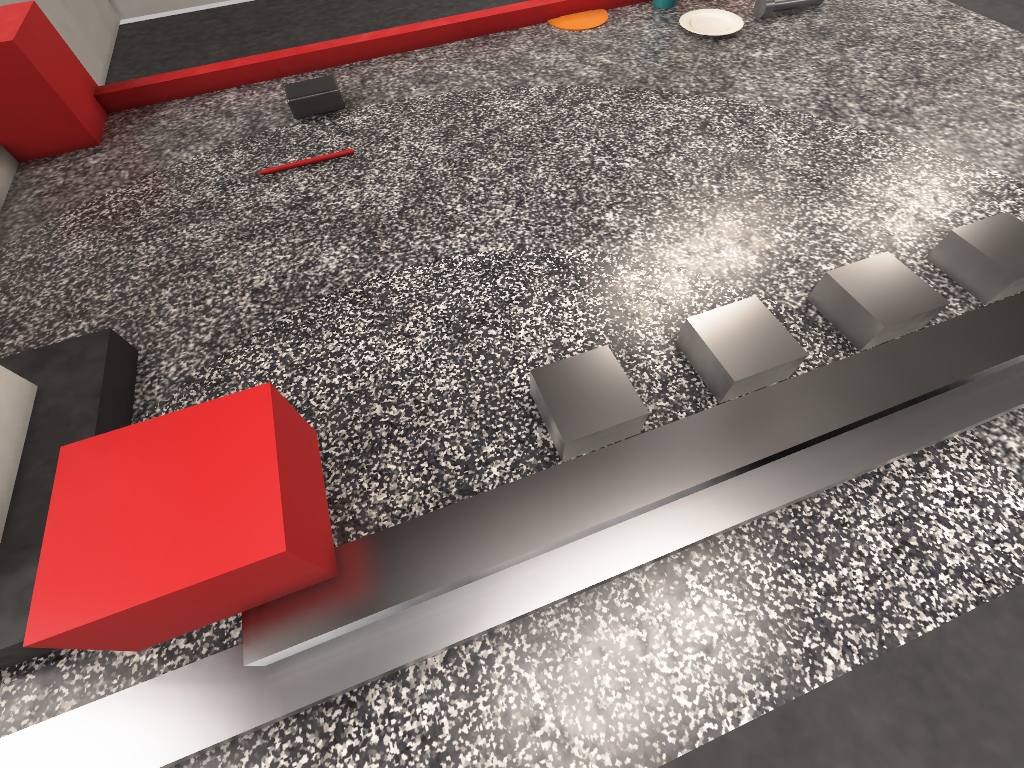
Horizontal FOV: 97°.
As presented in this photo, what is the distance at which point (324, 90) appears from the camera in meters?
1.108

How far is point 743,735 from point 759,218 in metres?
1.184

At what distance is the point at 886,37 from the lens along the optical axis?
4.077 ft

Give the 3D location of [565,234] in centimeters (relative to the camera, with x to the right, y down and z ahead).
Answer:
(10.3, -28.8, 86.9)

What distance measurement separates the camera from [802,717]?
109.7cm

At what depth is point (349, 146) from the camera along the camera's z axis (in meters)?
1.062

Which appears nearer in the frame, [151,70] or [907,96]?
[907,96]

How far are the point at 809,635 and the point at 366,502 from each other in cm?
54.8

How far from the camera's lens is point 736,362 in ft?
2.055

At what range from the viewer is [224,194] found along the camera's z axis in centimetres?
98.2

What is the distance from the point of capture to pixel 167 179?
1.020m

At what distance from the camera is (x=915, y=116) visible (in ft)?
3.391

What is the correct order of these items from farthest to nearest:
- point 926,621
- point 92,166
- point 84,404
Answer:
point 92,166 > point 84,404 > point 926,621

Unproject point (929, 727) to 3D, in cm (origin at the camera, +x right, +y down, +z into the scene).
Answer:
(99.6, 81.9, 107.7)

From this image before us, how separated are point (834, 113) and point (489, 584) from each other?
127.9 centimetres

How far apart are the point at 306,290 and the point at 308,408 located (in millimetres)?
253

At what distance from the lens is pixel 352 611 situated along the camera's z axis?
0.461m

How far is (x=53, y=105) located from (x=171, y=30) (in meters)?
3.573

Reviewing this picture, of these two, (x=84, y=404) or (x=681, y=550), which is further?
(x=84, y=404)

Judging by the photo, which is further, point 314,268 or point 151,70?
point 151,70

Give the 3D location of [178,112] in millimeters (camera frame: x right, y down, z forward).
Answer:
(-871, -709, 1180)

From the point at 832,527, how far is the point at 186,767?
770 mm

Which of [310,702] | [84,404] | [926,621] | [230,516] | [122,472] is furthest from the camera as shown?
[84,404]
